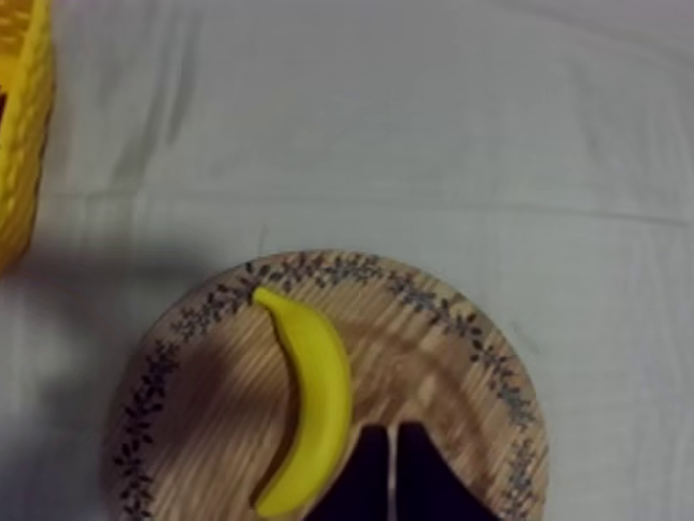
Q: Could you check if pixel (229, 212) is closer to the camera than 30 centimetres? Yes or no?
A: no
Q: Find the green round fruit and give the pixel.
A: The camera can't see the green round fruit from here.
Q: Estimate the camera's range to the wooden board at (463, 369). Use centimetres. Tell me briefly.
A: Measured from the camera, the wooden board at (463, 369) is 41.7 centimetres away.
